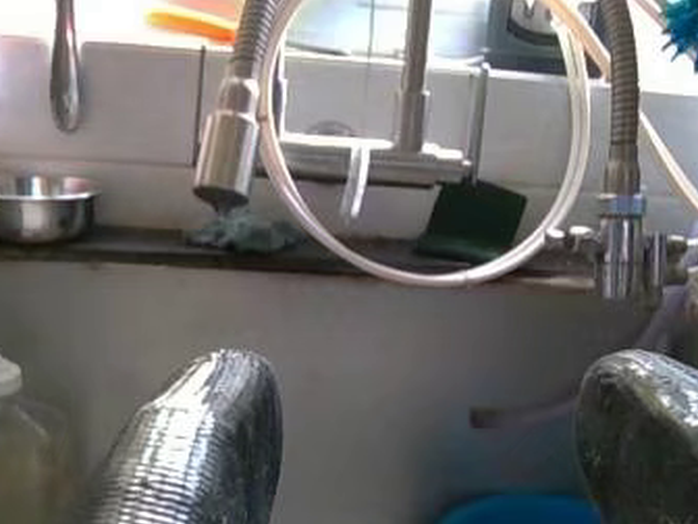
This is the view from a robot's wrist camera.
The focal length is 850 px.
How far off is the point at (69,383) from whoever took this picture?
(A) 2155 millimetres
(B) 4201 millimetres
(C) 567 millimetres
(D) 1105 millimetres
(C)
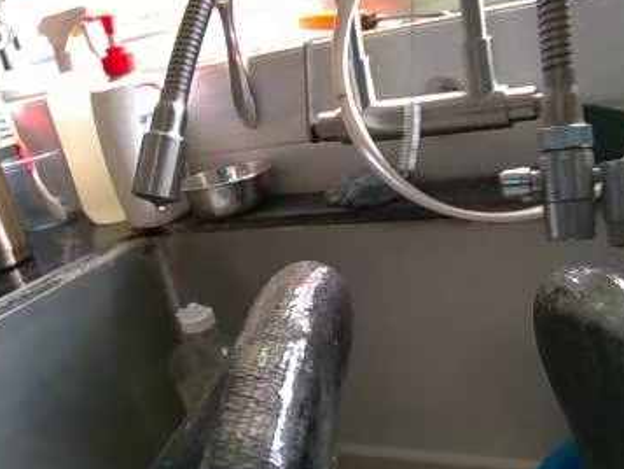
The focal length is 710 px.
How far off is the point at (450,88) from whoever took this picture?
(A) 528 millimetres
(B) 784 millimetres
(A)
